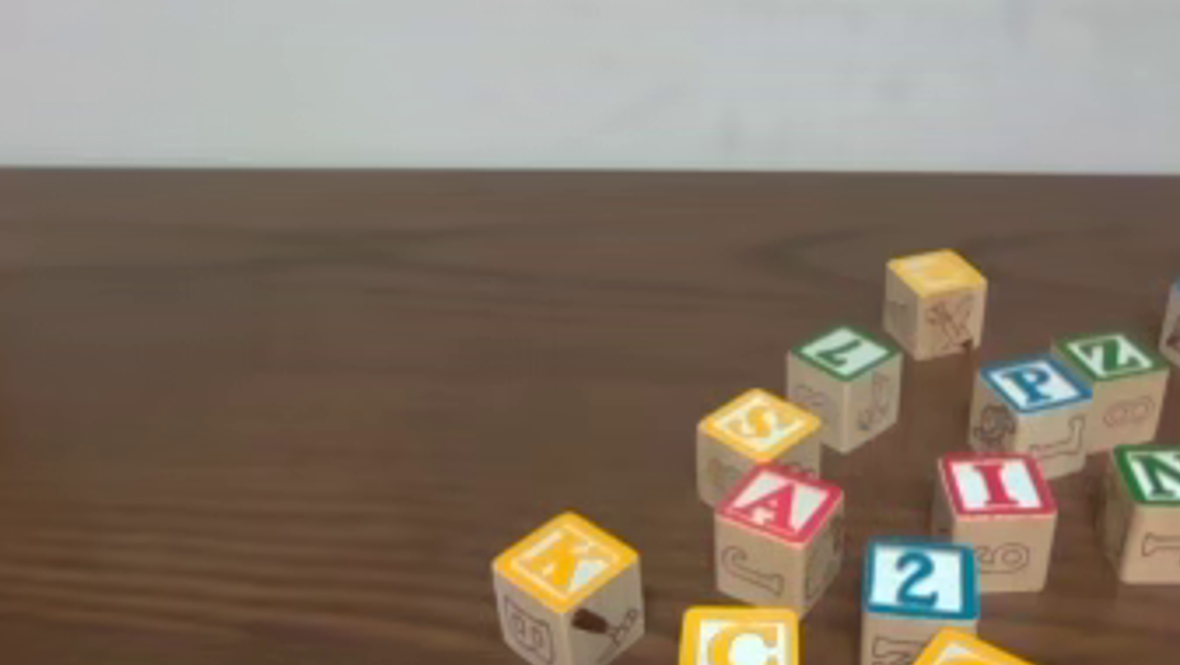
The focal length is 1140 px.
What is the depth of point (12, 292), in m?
0.52
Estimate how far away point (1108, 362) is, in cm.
38.9
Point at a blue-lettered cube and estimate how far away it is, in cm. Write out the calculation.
Location: (922, 572)
Endpoints: (863, 616), (978, 616)
Apparent span = 978 - 863 = 115 px
True span: about 2.9 cm
Distance = focal length * true span / apparent span = 1140 * 2.9 / 115 = 28.7 cm
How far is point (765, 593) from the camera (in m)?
0.33
